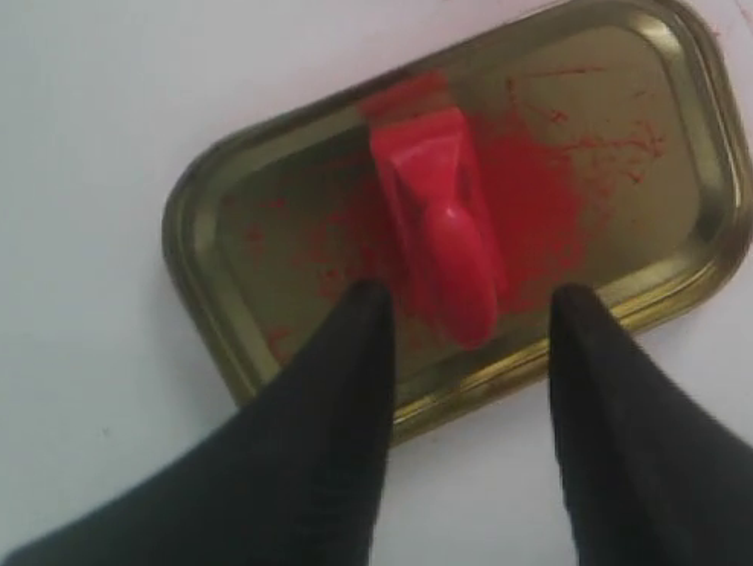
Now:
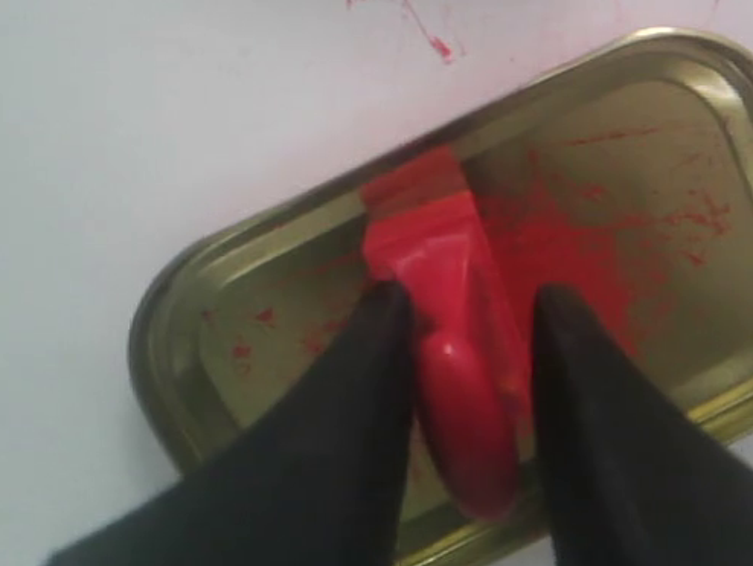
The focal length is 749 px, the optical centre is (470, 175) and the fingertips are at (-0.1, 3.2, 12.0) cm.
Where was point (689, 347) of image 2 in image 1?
[625, 251]
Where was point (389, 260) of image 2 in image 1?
[393, 154]
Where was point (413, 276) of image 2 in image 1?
[411, 169]
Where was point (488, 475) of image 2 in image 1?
[475, 308]
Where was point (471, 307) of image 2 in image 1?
[460, 194]
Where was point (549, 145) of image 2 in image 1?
[524, 75]
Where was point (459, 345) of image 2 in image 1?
[457, 209]
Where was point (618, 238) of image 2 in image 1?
[574, 157]
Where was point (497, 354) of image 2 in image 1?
[479, 232]
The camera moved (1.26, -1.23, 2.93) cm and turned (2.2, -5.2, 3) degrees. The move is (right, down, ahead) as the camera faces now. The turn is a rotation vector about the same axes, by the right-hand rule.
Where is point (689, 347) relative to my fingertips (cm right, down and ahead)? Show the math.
Same point in image 1: (625, 251)
Lens distortion: small
Without the rotation = (625, 251) rotated by (-2.2, 5.2, -3) degrees = (703, 272)
Disparity in y = 272 - 347 = -75 px
Pixels from centre = 272 - 175 = 97 px
Depth = (focal length * move down - pixels from centre * move ahead) / disparity = (749 * (-1.23) - 97 * 2.93) / (-75) = (-921.27 - 284.21) / (-75) = -1205.48 / (-75) = 16.1 cm
Right of the camera = (x - centre x) * depth / focal length = (689 - 470) * 16.1 / 749 = 4.7 cm
Down from the camera = (y - centre y) * depth / focal length = (347 - 175) * 16.1 / 749 = 3.7 cm
From the fingertips = (right, down, depth) - fingertips = (4.7, 3.7, 16.1) - (-0.1, 3.2, 12.0) = (4.8, 0.5, 4.1) cm
Is that point where the fingertips would close? no
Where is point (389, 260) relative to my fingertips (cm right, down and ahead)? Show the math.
Same point in image 1: (393, 154)
Lens distortion: small
Without the rotation = (393, 154) rotated by (-2.2, 5.2, -3) degrees = (461, 185)
Disparity in y = 185 - 260 = -75 px
Pixels from centre = 185 - 175 = 10 px
Depth = (focal length * move down - pixels from centre * move ahead) / disparity = (749 * (-1.23) - 10 * 2.93) / (-75) = (-921.27 - 29.3) / (-75) = -950.57 / (-75) = 12.7 cm
Right of the camera = (x - centre x) * depth / focal length = (389 - 470) * 12.7 / 749 = -1.4 cm
Down from the camera = (y - centre y) * depth / focal length = (260 - 175) * 12.7 / 749 = 1.4 cm
From the fingertips = (right, down, depth) - fingertips = (-1.4, 1.4, 12.7) - (-0.1, 3.2, 12.0) = (-1.3, -1.8, 0.7) cm
Is that point where the fingertips would close? maybe
